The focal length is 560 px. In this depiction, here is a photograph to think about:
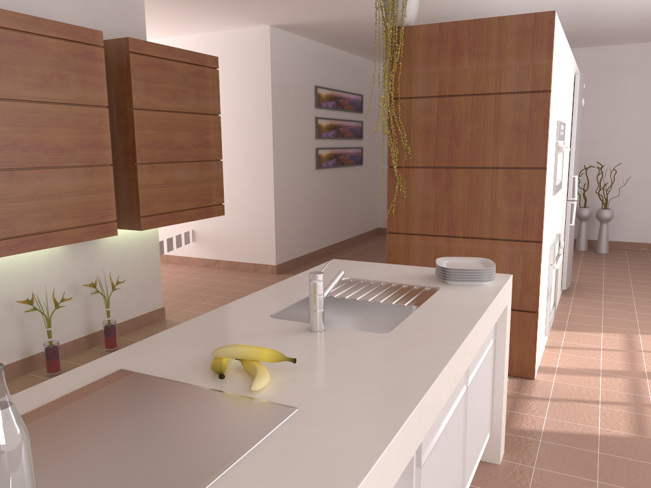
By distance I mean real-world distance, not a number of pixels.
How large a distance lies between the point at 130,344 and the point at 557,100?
318 centimetres

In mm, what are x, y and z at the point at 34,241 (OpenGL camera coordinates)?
(-1532, 15, -2963)

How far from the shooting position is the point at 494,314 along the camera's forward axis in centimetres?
197

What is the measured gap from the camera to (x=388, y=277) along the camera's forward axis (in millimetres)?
2292

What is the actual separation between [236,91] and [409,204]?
311 cm

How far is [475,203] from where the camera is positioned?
10.5 ft

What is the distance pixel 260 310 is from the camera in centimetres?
186

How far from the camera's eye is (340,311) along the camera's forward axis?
2.04 m

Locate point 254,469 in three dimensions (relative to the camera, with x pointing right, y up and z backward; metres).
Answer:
(-0.12, -0.38, -0.94)

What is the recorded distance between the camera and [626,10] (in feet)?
16.6

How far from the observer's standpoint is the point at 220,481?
2.98 ft

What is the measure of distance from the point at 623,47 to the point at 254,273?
17.0 ft

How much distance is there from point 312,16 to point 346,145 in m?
2.32

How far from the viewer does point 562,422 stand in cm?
273

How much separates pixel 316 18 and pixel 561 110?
2.57 metres

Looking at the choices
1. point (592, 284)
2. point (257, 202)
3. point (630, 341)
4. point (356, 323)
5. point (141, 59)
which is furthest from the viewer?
point (257, 202)

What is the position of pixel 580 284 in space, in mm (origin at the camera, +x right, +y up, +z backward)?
(2429, -390, -5365)

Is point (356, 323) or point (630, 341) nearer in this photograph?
point (356, 323)

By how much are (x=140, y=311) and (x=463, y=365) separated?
10.5ft

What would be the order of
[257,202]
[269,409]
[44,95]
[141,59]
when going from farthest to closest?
[257,202] → [141,59] → [44,95] → [269,409]

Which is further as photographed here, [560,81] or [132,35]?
[132,35]

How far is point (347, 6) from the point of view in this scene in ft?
15.7

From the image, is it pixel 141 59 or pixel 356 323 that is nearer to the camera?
pixel 356 323
